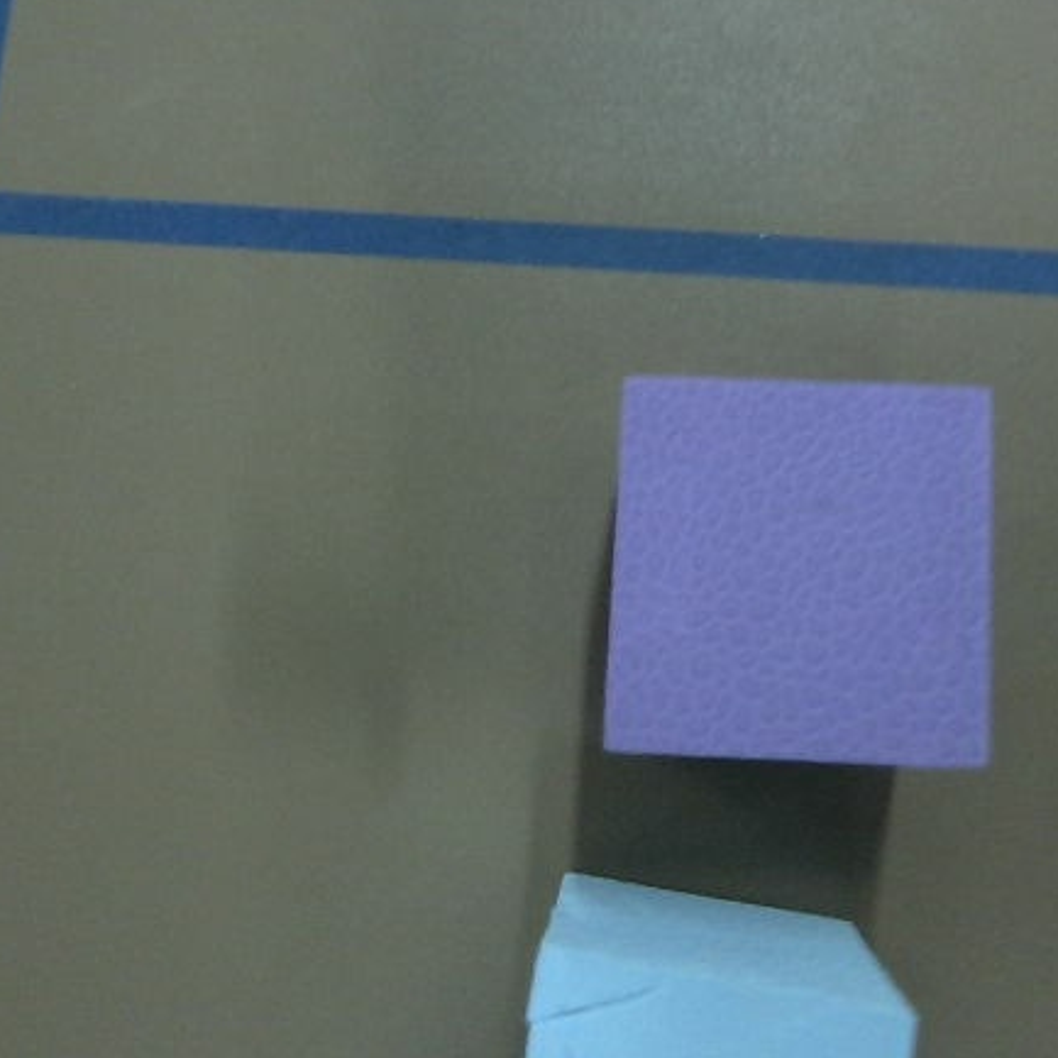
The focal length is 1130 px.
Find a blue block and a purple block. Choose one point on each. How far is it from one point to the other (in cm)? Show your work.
Blue block: at (648, 973), depth ~ 17.5 cm
Purple block: at (805, 533), depth ~ 18.4 cm
Offset in the image plane ~ 7.3 cm
Depth offset = 18.4 - 17.5 = 0.9 cm
Total distance = sqrt(offset in the image plane**2 + depth offset**2) = sqrt(7.3**2 + 0.9**2) = 7.4 cm
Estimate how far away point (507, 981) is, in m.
0.233
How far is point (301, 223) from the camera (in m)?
0.259
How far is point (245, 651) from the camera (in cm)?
24.5
